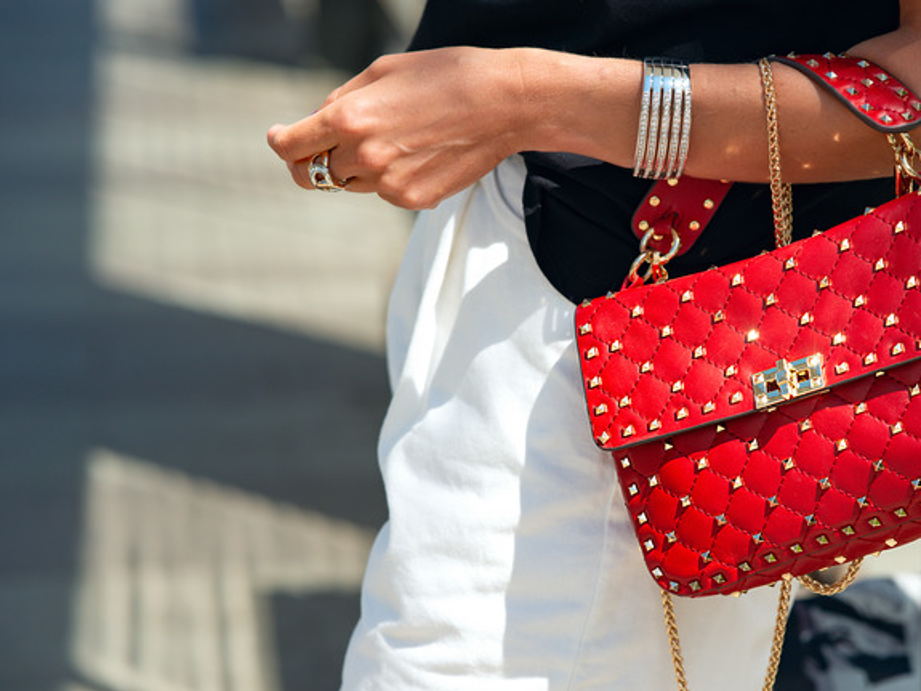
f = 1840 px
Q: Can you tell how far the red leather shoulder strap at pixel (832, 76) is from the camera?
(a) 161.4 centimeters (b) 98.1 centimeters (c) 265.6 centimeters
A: b
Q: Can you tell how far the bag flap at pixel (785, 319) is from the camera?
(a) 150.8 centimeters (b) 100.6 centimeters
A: b
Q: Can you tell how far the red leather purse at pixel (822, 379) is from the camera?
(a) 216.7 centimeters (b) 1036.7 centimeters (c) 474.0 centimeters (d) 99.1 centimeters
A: d
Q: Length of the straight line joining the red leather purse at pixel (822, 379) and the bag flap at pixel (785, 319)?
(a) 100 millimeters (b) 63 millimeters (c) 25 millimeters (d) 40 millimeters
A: d
